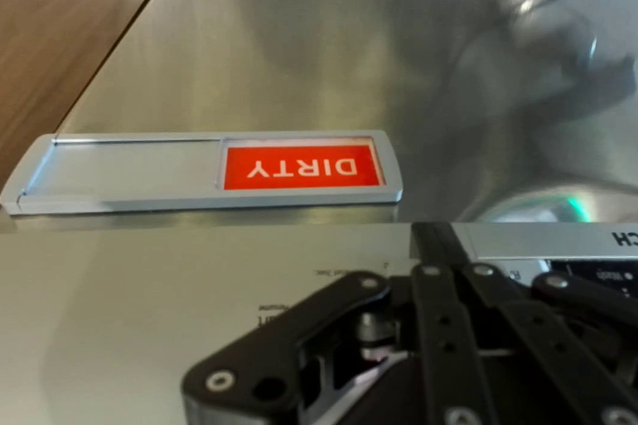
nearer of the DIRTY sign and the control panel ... the control panel
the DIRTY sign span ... 18 cm
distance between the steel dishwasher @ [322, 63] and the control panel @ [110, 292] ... 22 cm
